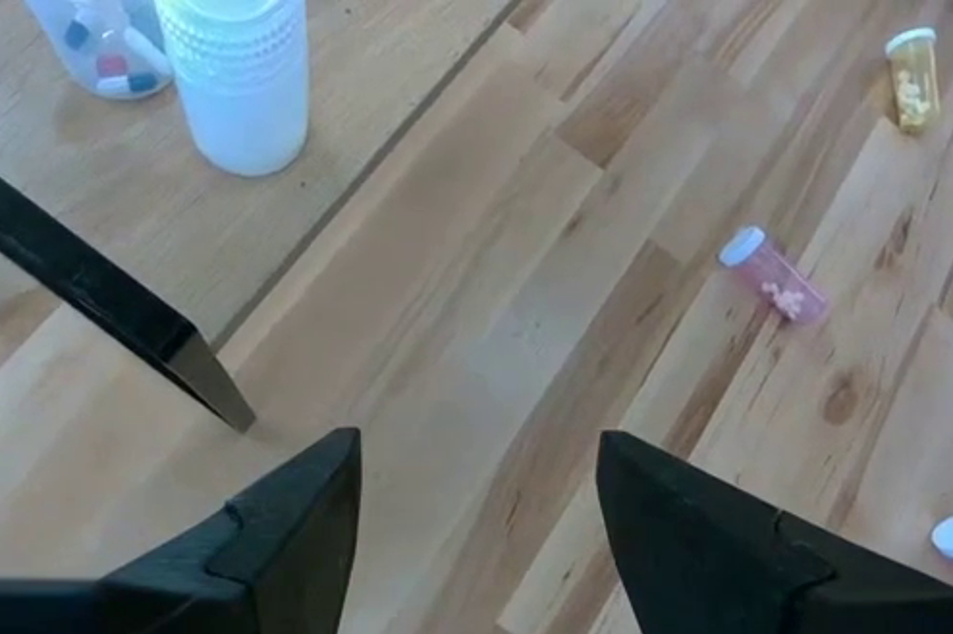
to bring the white bottle at (x=234, y=39) to the pink bottle at (x=749, y=253), closer to camera or farther from camera?
Answer:
Farther.
Looking at the image, is the pink bottle at (x=749, y=253) to the left or to the right of the gripper's fingertips?
Answer:
Right.
State whether the gripper appears to the left or right of the white bottle at (x=234, y=39) in the photo.
Answer:
Right.
